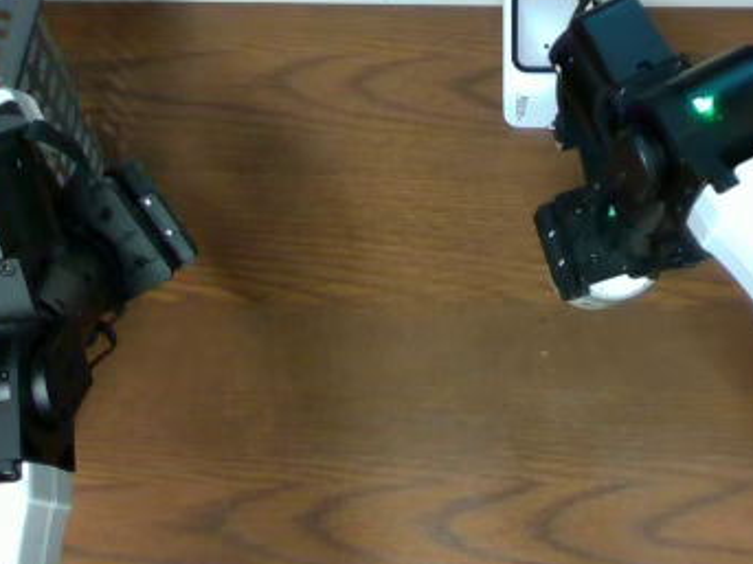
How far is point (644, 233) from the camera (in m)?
0.619
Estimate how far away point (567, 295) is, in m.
0.686
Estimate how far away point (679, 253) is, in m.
0.672
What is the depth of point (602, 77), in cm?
57.6
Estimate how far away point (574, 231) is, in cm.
66.7
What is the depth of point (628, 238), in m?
0.635
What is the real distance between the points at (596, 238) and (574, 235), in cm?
1.5
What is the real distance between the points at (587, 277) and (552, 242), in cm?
4.1
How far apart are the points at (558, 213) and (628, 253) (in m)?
0.055
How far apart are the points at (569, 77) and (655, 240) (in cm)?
11.3
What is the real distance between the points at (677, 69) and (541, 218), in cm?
16.0
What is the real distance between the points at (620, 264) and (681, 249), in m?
0.044
